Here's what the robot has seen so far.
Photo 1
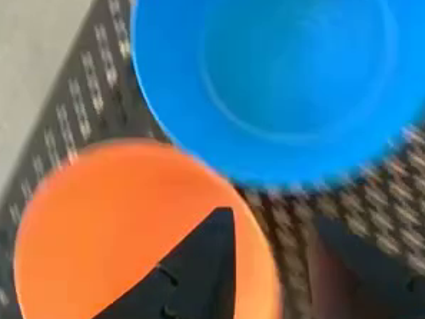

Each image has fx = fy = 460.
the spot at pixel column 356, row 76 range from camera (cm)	18.6
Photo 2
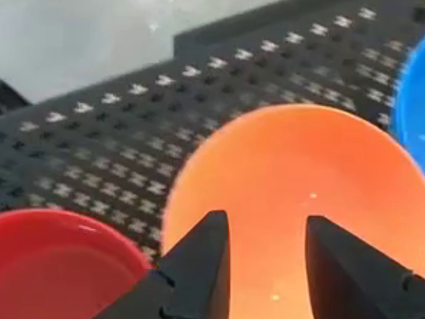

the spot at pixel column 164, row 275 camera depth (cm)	7.4
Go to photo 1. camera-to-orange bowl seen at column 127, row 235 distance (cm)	21.8
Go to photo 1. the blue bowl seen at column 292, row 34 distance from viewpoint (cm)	20.3
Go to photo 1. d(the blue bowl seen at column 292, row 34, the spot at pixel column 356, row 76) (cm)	3.6
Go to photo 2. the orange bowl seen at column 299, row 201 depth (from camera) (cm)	21.3
